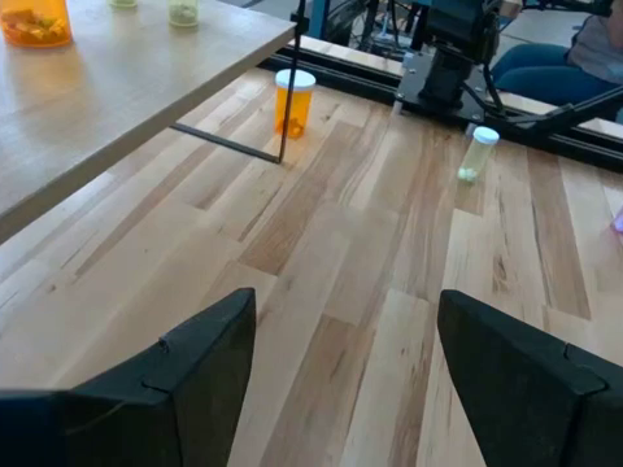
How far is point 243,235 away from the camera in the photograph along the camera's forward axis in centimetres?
38.1

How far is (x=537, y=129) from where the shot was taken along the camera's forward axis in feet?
1.908

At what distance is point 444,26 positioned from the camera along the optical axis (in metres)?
0.538

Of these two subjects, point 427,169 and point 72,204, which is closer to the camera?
point 72,204

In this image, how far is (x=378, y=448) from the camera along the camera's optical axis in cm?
25.8

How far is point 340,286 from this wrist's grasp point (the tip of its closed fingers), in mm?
244

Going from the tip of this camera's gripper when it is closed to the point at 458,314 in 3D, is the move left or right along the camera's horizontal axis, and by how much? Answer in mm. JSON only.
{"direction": "right", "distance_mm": 22}

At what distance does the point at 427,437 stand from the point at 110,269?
10.31 inches

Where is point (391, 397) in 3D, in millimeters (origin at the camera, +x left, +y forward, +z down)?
(-55, 284, 112)

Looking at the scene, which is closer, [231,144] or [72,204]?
[72,204]

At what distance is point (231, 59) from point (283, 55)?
406mm

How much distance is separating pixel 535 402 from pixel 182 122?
507 mm

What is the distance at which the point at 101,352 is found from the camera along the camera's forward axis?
279 mm

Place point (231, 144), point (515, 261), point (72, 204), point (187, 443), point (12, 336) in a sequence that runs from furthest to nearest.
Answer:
point (231, 144) > point (515, 261) > point (72, 204) > point (12, 336) > point (187, 443)

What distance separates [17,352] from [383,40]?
2781 mm

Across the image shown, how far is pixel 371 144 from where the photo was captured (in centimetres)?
53.5

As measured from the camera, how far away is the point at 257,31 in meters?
0.349

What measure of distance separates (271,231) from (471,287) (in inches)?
7.37

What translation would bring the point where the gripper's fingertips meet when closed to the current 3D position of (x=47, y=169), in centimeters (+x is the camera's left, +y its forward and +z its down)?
(12.5, 7.2, -4.8)

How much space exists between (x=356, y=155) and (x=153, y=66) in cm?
28.7

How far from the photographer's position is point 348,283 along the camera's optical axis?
356 mm

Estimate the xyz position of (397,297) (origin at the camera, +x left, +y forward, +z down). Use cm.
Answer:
(-7.3, 35.2, 5.4)

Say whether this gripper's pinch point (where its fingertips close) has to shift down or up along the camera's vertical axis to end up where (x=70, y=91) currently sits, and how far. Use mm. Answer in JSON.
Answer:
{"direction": "up", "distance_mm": 98}

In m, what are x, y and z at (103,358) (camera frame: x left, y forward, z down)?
(0.137, 0.276, 0.083)

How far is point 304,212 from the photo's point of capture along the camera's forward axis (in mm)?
417

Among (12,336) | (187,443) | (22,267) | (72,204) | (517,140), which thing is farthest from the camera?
(517,140)

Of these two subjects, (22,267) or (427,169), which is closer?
(22,267)
